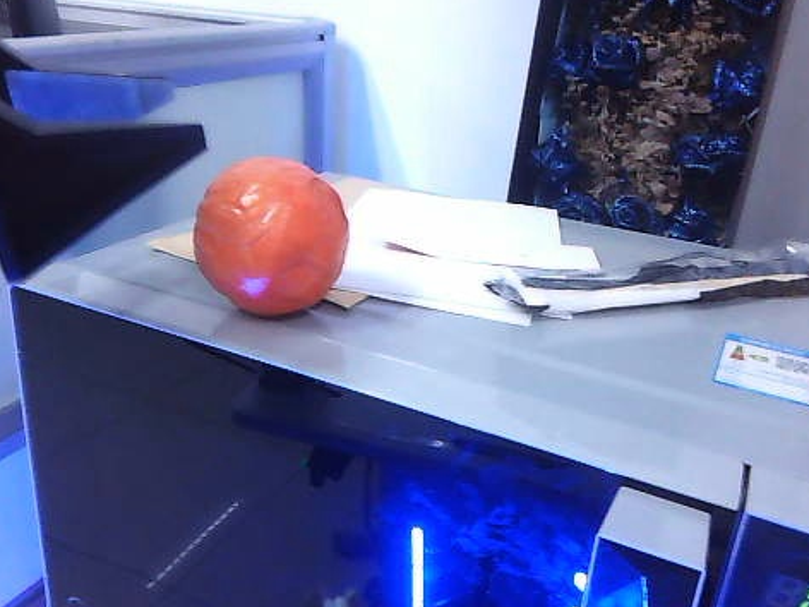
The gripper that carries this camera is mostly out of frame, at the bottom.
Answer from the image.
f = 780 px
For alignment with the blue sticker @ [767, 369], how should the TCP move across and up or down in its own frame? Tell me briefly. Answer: You'd move 0.179 metres right and 0.144 metres down.
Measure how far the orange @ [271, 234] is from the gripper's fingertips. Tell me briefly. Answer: About 0.273 metres from the orange @ [271, 234].
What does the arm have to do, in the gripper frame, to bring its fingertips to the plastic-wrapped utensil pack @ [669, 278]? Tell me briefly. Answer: It's 0.155 metres right, 0.144 metres down and 0.336 metres forward.
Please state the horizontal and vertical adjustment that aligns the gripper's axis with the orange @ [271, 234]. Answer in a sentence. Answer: It's 0.058 metres left and 0.077 metres down in the gripper's frame.
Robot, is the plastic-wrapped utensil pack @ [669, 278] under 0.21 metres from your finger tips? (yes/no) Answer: No
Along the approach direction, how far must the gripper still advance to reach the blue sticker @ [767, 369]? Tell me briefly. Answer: 0.248 metres ahead.
